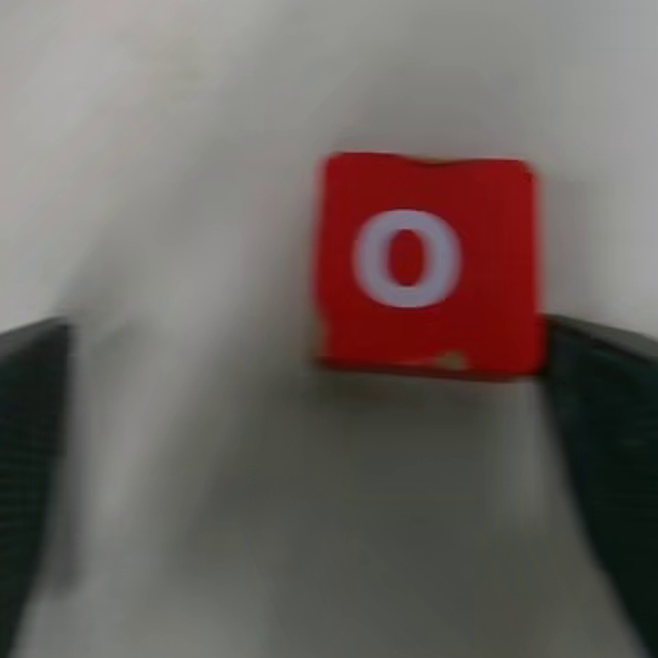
1. What gripper opening do I need for the small red square tile (cm)? No need to be exact.
3 centimeters
